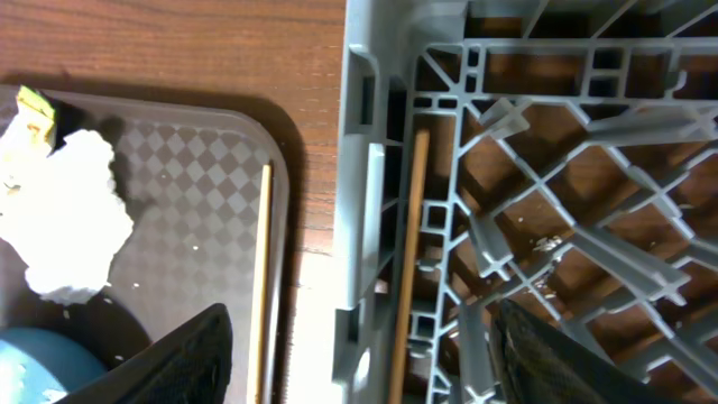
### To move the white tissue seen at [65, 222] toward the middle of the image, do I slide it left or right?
Right

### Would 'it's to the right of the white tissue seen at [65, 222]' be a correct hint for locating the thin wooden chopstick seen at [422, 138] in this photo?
Yes

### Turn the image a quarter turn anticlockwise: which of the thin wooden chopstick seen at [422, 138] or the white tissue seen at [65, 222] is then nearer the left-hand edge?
The thin wooden chopstick

